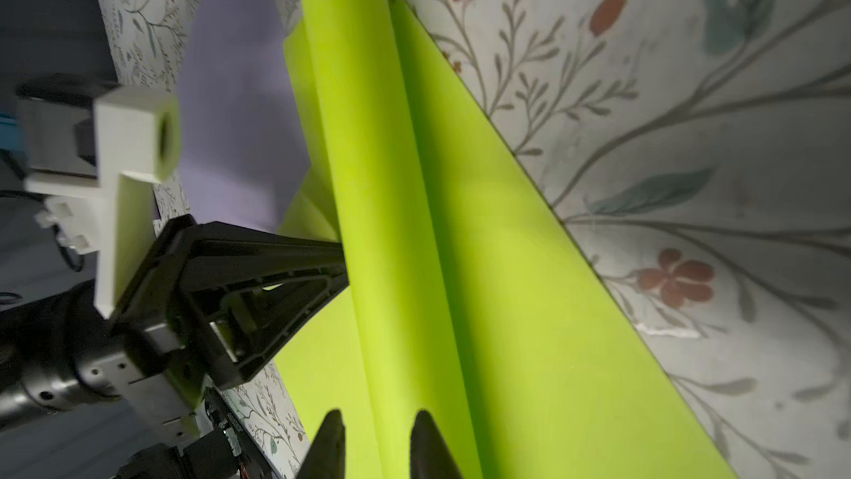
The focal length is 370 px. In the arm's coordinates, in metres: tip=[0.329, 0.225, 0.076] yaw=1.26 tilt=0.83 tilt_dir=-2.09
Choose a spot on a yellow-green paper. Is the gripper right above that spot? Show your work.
Yellow-green paper: pixel (489, 333)
Where the gripper would land: (514, 325)
Gap right in the picture ≈ -0.010 m
Gap up in the picture ≈ -0.008 m
Picture right, in the arm's axes = (cos(yaw), sin(yaw)) = (cos(1.26), sin(1.26)) = (0.306, 0.952)
Picture up, in the arm's axes = (-sin(yaw), cos(yaw)) = (-0.952, 0.306)
Move = gap right · picture right + gap up · picture up = -0.010 · (0.306, 0.952) + (-0.008) · (-0.952, 0.306) = (0.005, -0.012) m
Target = tip + move = (0.329, 0.225) + (0.005, -0.012) = (0.334, 0.213) m
Length of the move = √(0.005² + (-0.012)²) = 0.013 m
Lined up (within 0.02 m)? 0.013 < 0.02, so yes
